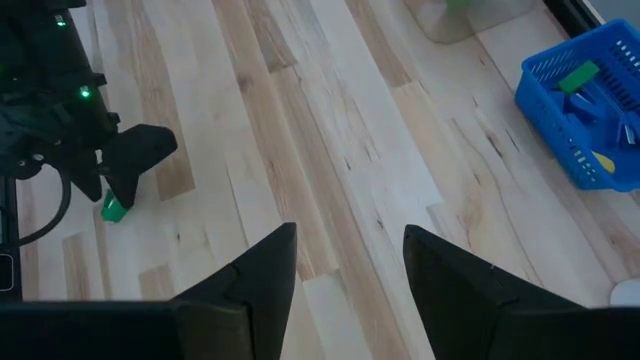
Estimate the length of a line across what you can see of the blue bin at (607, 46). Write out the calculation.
True size: about 15.1 cm
Edges: (578, 37), (578, 186)
Size in the image = 186 - 37 = 149 px
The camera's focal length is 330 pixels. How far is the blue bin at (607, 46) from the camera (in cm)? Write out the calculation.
Depth = focal length * true size / size in the image = 330 * 15.1 / 149 = 33.4 cm
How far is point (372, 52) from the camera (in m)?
0.417
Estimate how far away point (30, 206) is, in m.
0.413
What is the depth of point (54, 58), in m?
0.268
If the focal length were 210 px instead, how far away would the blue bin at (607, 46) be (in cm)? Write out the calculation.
Depth = focal length * true size / size in the image = 210 * 15.1 / 149 = 21.3 cm
